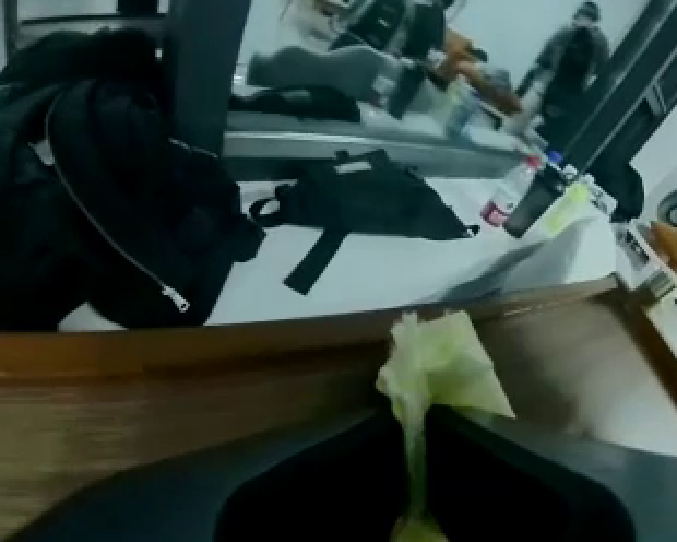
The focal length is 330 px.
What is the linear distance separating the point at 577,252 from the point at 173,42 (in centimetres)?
78.8

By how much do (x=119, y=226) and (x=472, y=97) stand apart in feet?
3.99

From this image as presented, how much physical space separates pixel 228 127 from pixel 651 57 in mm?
1787

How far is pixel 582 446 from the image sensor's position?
2.32 inches

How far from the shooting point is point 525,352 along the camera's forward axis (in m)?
0.15

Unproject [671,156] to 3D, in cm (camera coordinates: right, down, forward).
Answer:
(225.7, -79.1, 148.6)

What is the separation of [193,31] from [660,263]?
6.314 ft

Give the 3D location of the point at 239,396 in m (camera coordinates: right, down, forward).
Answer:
(-0.032, 0.039, 0.101)

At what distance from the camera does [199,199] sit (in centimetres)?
46.3

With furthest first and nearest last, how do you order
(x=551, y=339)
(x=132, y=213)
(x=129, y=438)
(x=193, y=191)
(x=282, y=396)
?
(x=193, y=191), (x=132, y=213), (x=551, y=339), (x=282, y=396), (x=129, y=438)

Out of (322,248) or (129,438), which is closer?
(129,438)

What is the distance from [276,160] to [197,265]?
27.0 centimetres

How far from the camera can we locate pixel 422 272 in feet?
2.04

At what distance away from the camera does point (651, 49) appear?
0.89 m

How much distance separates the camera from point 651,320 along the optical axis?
0.617 ft

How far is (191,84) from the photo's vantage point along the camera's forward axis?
0.39 m

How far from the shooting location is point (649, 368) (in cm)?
17.6

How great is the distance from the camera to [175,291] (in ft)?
1.31

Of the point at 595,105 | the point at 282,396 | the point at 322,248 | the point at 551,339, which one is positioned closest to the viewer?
the point at 282,396

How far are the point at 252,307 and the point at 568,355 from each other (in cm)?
38.7

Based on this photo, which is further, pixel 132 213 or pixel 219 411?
pixel 132 213

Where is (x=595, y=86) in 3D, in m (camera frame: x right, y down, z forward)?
(1.210, -0.909, 1.157)

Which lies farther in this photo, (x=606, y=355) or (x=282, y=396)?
(x=606, y=355)
